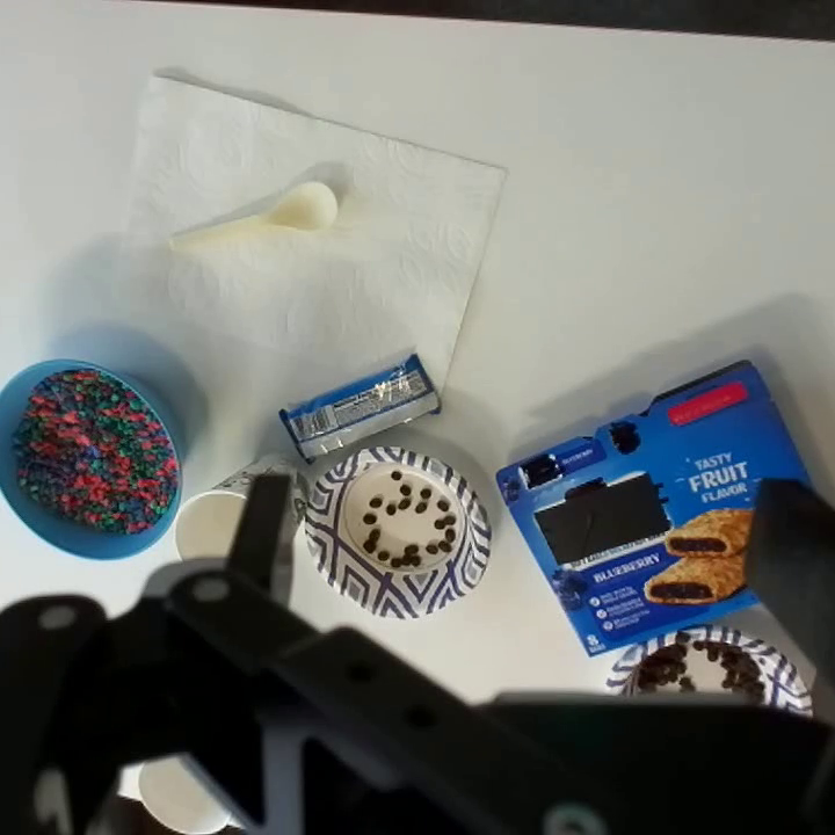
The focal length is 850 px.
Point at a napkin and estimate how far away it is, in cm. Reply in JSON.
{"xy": [422, 273], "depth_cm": 63.8}
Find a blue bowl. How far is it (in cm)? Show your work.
Position in the image: (11, 464)
Edges: (82, 556), (88, 362)
Span in pixels = √((88 − 82)² + (556 − 362)²) = 194 px
Real span ≈ 17.5 cm
Distance from the camera = focal length × real span / span in pixels = 850 × 17.5 / 194 = 76.7 cm
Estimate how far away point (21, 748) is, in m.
0.086
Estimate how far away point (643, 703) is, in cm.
9.8
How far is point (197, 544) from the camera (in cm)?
66.2
